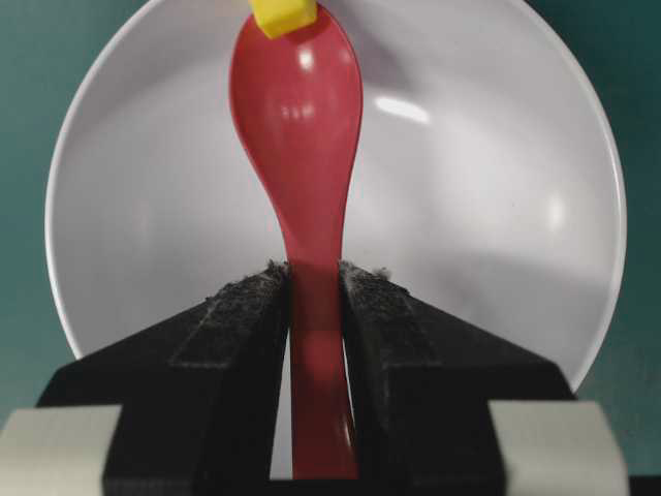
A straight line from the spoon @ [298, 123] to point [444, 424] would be 11.2 centimeters long.
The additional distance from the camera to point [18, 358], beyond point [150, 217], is 5.7 centimeters.
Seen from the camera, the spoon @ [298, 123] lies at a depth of 17.3 centimeters.
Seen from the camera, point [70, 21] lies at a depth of 24.2 centimeters.
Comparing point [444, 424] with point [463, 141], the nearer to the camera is point [444, 424].
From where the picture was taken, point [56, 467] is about 6.9 centimeters away.
